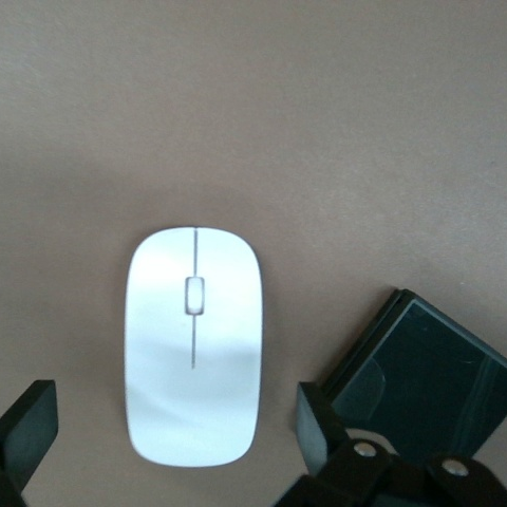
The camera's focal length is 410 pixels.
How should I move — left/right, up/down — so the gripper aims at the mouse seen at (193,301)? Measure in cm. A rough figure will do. right 1, up 5
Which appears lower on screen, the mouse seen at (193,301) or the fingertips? the fingertips
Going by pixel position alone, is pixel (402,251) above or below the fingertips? above
